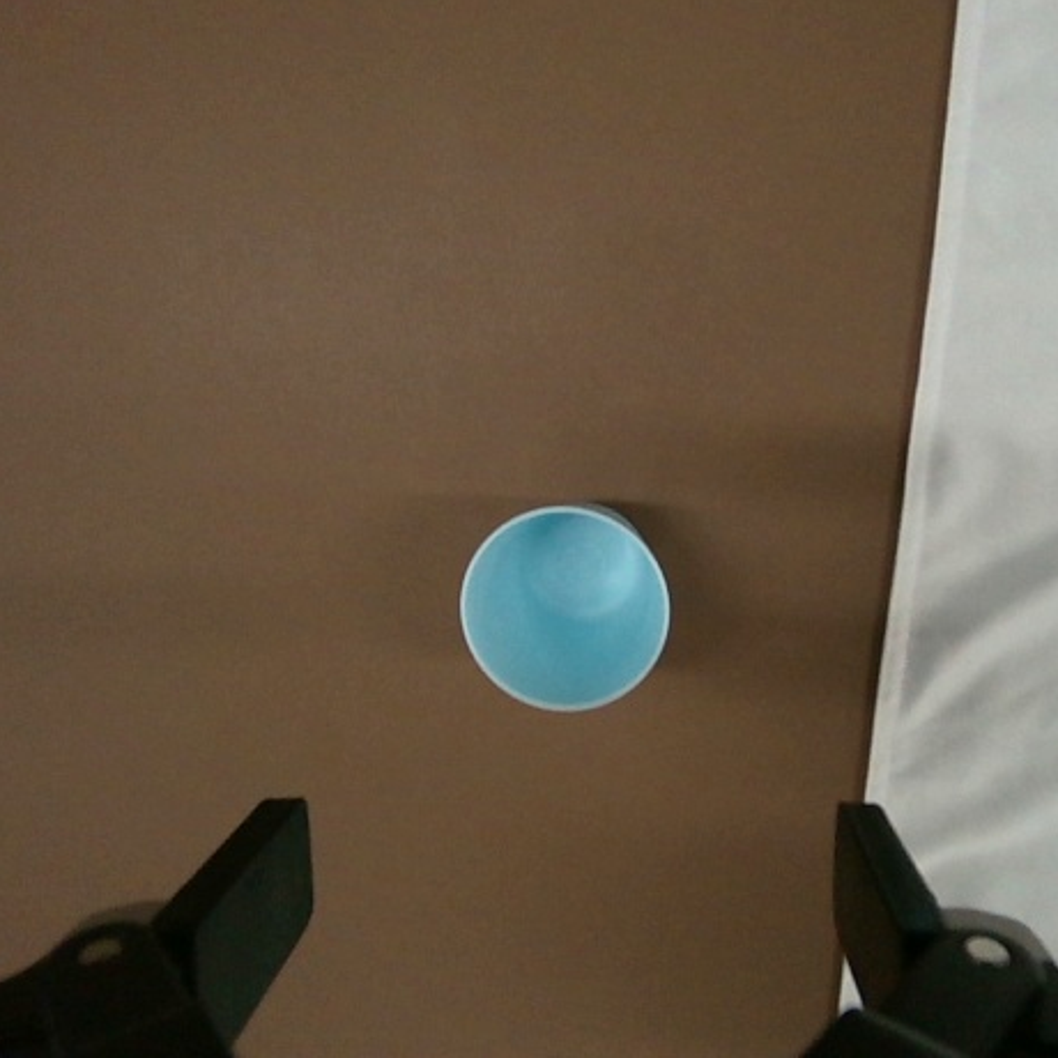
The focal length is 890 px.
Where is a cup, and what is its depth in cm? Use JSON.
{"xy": [566, 608], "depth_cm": 40.2}
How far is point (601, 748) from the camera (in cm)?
41.8
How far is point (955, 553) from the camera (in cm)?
40.0
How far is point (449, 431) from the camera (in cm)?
39.8
